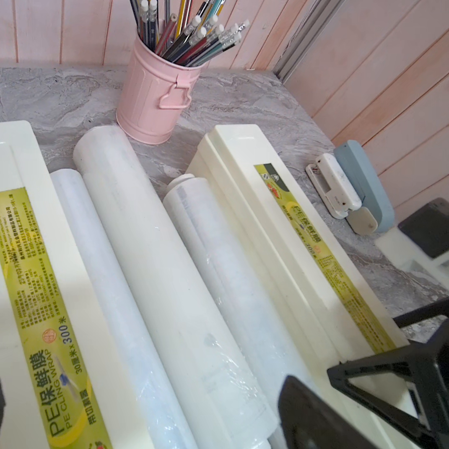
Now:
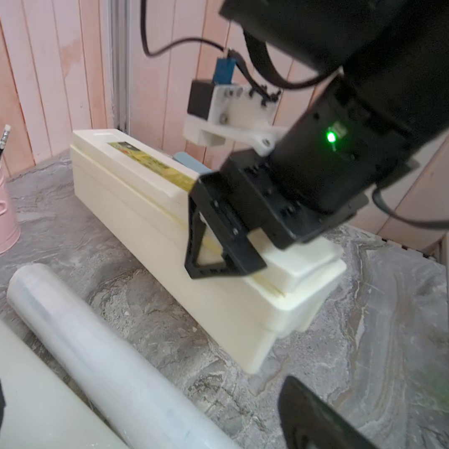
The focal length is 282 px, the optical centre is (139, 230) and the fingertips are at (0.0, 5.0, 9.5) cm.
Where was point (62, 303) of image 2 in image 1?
[219, 233]
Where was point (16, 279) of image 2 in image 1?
[180, 185]
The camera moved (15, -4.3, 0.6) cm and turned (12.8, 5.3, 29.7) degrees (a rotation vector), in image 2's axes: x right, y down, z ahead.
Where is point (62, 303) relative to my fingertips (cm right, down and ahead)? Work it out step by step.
Same point in image 1: (219, 233)
Lens distortion: small
With the camera's turn undone = (219, 233) rotated by (-12.8, -5.3, -29.7) degrees = (200, 260)
Parallax in x = 200 − 62 = 138 px
Pixels from centre = 200 − 139 = 61 px
Depth = (focal length × move right − pixels from centre × move ahead) / parallax = (282 × 15 − 61 × 0.6) / 138 = (4230 − 36.6) / 138 = 4193.4 / 138 = 30.4 cm
Right of the camera ≈ -8.3 cm
Down from the camera ≈ 7.4 cm
Offset = (right, down, depth) − fingertips = (-8.3, 7.4, 30.4) − (0.0, 5.0, 9.5) = (-8.3, 2.4, 20.9) cm
Would closing now pinch that exact spot? no
